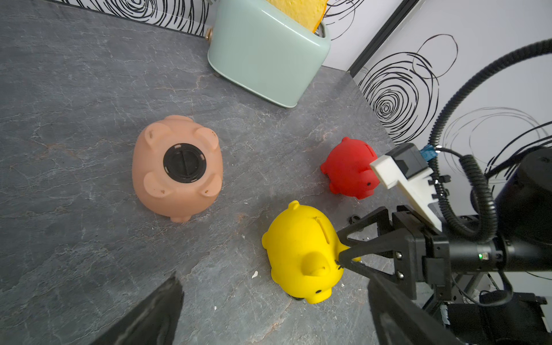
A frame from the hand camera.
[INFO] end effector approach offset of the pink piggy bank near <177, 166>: 130 millimetres
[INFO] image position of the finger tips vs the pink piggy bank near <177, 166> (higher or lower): lower
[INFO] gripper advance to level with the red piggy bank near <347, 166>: 284 millimetres
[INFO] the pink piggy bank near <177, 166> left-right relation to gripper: left
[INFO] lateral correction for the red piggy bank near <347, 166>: right
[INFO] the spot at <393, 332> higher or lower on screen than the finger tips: lower
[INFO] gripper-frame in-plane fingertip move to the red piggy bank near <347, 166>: 145 millimetres right / 72 millimetres down
